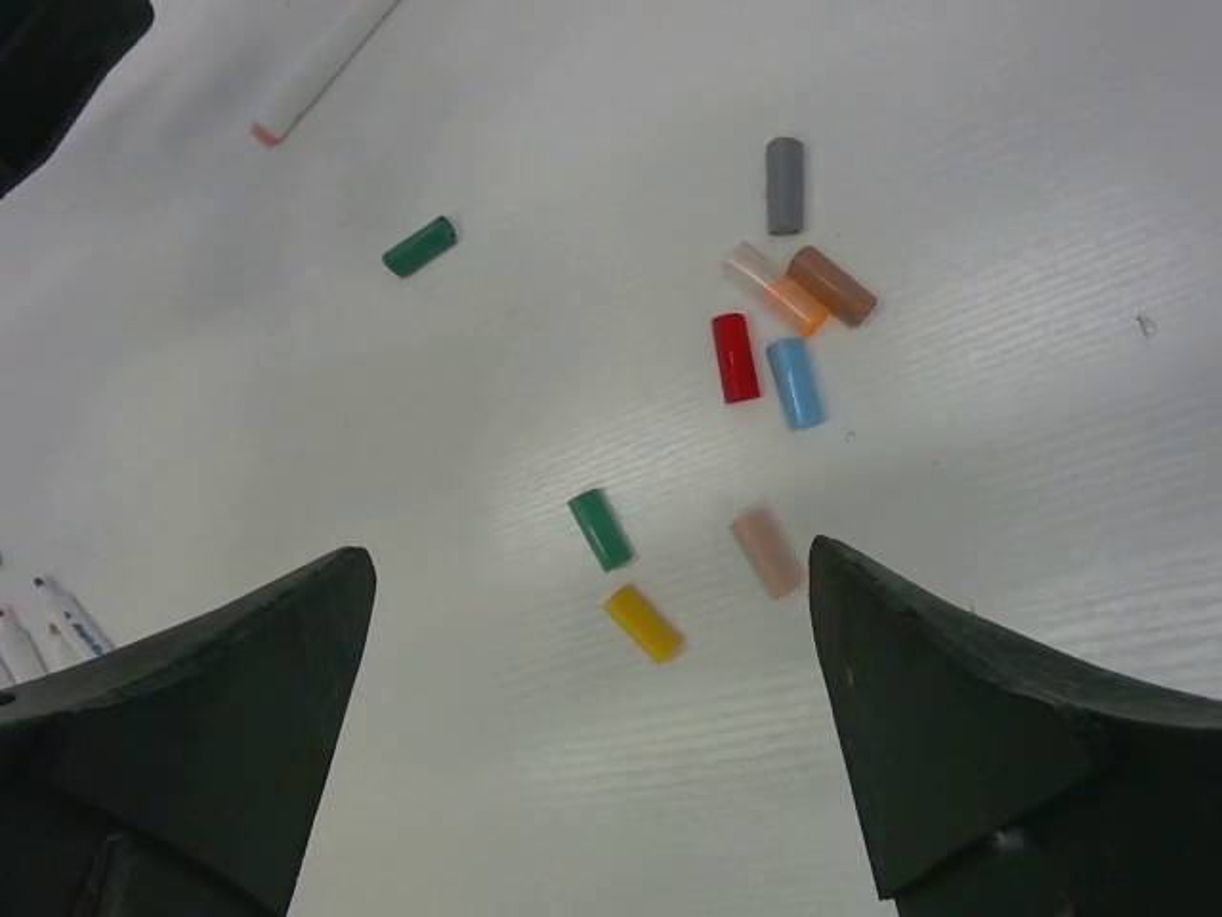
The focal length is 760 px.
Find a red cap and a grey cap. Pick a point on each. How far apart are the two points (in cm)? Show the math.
Red cap: at (736, 356), depth ≈ 26.3 cm
Grey cap: at (783, 186), depth ≈ 25.4 cm
Offset in the image plane ≈ 5.8 cm
Depth offset = 26.3 - 25.4 = 0.9 cm
Distance = sqrt(offset in the image plane^2 + depth offset^2) = sqrt(5.8^2 + 0.9^2) = 5.9 cm
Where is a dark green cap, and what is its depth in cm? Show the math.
Pixel: (417, 247)
Opposite edges: (390, 269), (453, 227)
Size in the image = sqrt((453 - 390)^2 + (269 - 227)^2) = 76 px
True size ≈ 3.2 cm
Distance = focal length * true size / size in the image = 760 * 3.2 / 76 = 32.0 cm
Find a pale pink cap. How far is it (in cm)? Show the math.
Pixel: (764, 551)
Opposite edges: (745, 512), (793, 591)
Size in the image = sqrt((793 - 745)^2 + (591 - 512)^2) = 92 px
True size ≈ 3.2 cm
Distance = focal length * true size / size in the image = 760 * 3.2 / 92 = 26.4 cm
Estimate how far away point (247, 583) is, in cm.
35.7
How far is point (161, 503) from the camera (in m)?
0.376
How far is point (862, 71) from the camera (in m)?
0.251
